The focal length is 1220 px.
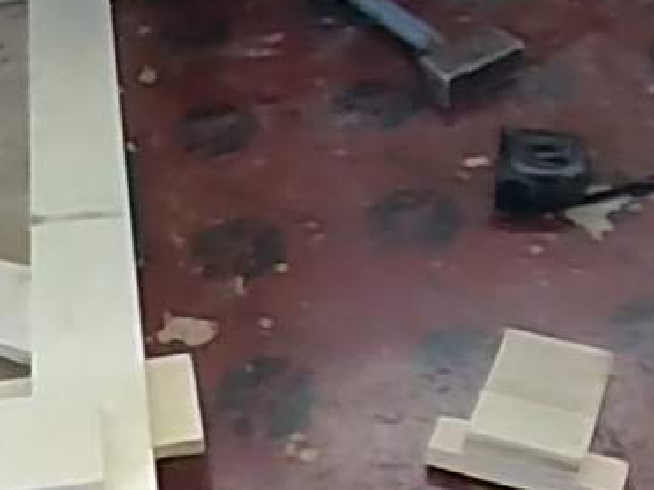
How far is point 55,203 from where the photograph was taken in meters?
0.867

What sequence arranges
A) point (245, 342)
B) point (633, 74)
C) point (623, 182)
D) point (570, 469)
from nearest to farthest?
1. point (570, 469)
2. point (245, 342)
3. point (623, 182)
4. point (633, 74)

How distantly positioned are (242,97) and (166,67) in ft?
0.283

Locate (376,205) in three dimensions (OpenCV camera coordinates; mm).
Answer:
(36, -29, 912)

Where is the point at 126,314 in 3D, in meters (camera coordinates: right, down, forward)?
(-0.127, 0.044, 0.765)

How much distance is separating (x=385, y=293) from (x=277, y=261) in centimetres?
8.3

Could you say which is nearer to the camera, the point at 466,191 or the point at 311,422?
the point at 311,422

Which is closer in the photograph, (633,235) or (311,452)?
(311,452)

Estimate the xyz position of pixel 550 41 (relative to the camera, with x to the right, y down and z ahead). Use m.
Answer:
(0.189, -0.172, 1.057)

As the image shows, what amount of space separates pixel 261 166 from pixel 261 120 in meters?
0.057

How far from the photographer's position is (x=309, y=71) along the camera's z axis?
1.041m

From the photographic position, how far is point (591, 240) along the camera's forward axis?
34.75 inches

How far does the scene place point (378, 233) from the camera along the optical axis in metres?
0.889

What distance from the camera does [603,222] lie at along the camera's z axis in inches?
35.10

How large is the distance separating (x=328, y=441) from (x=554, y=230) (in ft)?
0.804

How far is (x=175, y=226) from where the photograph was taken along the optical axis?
90.5 cm

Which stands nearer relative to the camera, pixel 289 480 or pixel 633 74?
pixel 289 480

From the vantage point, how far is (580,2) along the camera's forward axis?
108.6 cm

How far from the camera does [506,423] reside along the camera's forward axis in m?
0.728

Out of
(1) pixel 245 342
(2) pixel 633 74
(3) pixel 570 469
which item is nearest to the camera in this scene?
(3) pixel 570 469

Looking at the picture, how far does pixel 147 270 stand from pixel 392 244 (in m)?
0.177

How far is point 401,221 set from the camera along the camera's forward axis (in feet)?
2.939

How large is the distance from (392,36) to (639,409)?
0.427m
